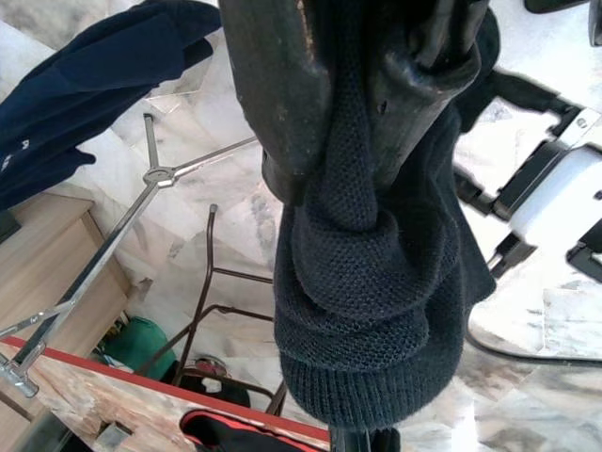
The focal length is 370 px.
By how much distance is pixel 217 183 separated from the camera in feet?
4.11

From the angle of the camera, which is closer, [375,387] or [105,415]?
[375,387]

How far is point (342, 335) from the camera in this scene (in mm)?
70

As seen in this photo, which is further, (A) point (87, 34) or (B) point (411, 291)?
(A) point (87, 34)

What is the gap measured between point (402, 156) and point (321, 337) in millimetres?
37

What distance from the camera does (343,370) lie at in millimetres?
71

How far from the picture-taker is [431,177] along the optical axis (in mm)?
97

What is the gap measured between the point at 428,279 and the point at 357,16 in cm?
4.4

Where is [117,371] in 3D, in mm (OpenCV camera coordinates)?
(-411, 311, 826)

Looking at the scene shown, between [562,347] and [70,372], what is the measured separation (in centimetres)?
150.0

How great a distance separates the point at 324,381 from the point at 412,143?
0.05 m

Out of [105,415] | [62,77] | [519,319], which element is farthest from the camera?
[519,319]

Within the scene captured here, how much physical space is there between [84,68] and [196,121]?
27.24 inches

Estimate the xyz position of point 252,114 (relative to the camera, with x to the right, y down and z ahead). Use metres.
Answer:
(-0.008, -0.019, 0.063)

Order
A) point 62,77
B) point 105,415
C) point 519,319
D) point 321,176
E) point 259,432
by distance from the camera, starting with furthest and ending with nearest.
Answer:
point 519,319, point 105,415, point 259,432, point 62,77, point 321,176

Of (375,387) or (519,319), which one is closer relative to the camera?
(375,387)

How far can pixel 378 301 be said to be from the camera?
64mm

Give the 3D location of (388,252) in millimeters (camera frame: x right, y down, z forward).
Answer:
(14, 4, 64)

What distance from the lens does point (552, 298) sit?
117.1cm

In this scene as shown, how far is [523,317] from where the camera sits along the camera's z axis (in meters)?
1.26

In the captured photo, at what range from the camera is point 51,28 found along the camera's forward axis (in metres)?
1.07

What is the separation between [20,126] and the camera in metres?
0.46
